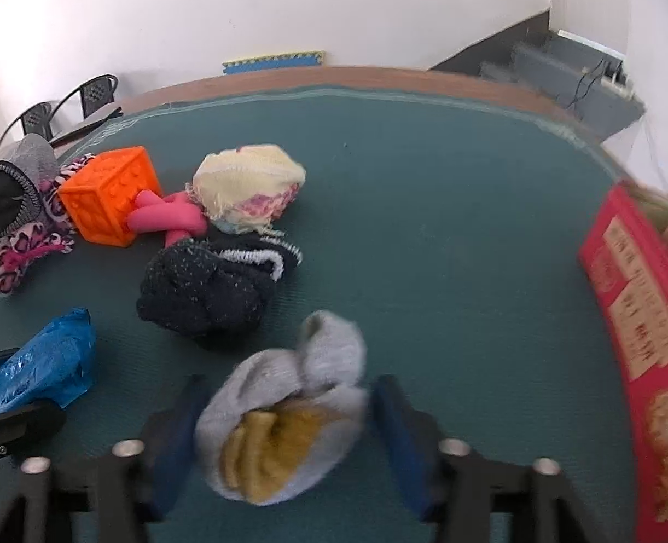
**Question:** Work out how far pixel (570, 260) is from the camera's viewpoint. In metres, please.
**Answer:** The depth is 0.19 metres.

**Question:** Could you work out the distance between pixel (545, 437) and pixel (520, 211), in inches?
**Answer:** I'd say 7 inches.

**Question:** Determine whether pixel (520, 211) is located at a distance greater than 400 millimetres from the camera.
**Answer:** Nope

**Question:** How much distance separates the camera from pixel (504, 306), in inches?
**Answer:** Roughly 6 inches from the viewpoint.

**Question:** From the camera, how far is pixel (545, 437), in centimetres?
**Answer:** The depth is 11 centimetres.

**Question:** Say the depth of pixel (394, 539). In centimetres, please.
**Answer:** It's roughly 9 centimetres from the lens.

